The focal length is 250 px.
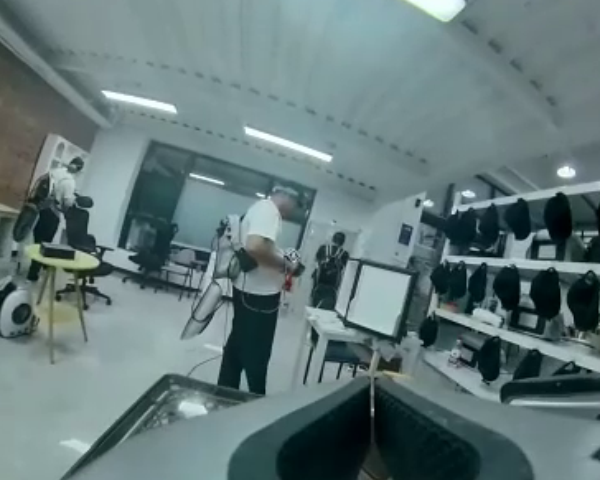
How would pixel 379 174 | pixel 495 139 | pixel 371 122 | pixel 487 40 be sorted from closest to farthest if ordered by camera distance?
pixel 487 40
pixel 495 139
pixel 371 122
pixel 379 174

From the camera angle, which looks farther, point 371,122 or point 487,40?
point 371,122

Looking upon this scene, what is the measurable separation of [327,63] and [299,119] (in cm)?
100.0

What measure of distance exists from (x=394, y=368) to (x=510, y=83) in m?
3.175

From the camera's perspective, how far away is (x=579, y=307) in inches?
23.25

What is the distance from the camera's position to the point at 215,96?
112.84 inches

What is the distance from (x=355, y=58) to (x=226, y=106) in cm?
219.5

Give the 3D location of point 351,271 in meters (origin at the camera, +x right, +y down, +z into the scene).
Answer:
(0.388, 0.238, 1.843)

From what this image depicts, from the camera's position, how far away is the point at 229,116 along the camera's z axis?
12.202 ft

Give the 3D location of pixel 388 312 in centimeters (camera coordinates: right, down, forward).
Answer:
(50.7, 43.0, 135.3)

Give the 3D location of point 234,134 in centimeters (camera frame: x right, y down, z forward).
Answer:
(-119.3, -185.0, 436.1)

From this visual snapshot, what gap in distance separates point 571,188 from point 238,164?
4965 mm

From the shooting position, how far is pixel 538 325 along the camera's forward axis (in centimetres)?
91.4

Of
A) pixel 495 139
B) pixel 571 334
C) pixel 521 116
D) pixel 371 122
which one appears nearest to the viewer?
pixel 571 334

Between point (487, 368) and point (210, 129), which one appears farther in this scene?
point (210, 129)

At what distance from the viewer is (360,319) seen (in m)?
1.457

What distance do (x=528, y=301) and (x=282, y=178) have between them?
4504 millimetres

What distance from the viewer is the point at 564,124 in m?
1.221

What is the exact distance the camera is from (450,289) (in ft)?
4.872

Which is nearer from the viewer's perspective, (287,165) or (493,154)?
(493,154)

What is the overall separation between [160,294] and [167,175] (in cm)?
232.7

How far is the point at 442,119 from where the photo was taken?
211.6cm

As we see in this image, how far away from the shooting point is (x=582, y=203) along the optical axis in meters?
0.777
